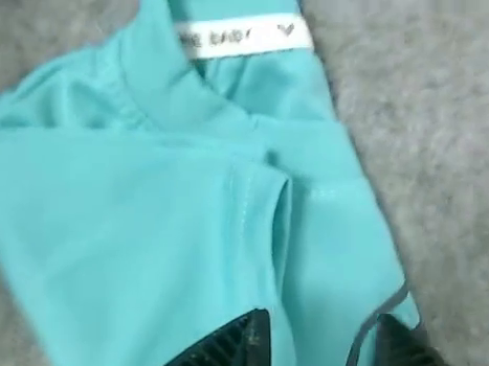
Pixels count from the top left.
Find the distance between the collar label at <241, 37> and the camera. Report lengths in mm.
158

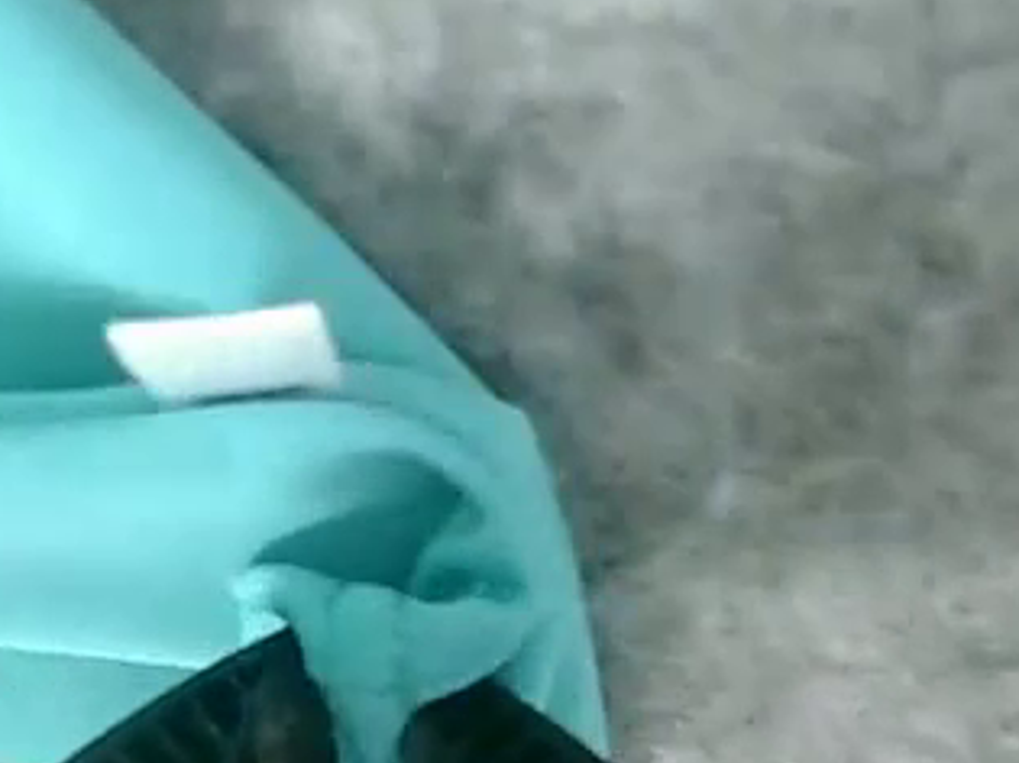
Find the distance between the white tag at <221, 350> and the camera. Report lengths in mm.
116

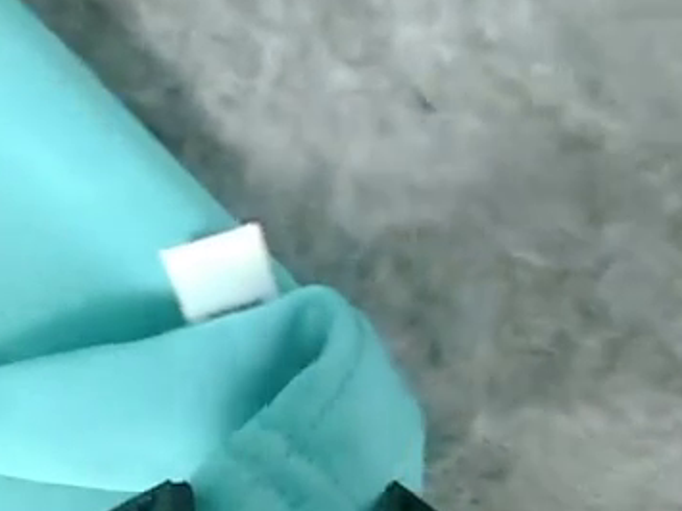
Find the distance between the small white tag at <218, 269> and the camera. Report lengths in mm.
125

